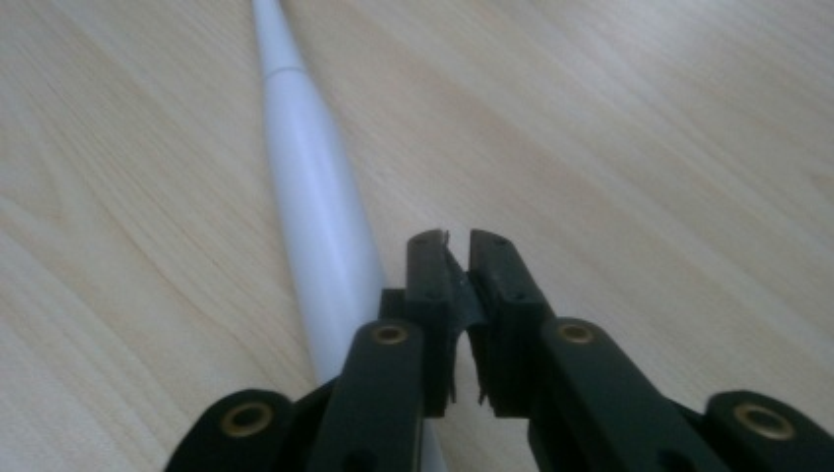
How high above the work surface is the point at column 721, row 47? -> About 0.0 centimetres
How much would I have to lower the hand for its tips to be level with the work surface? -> About 2.3 centimetres
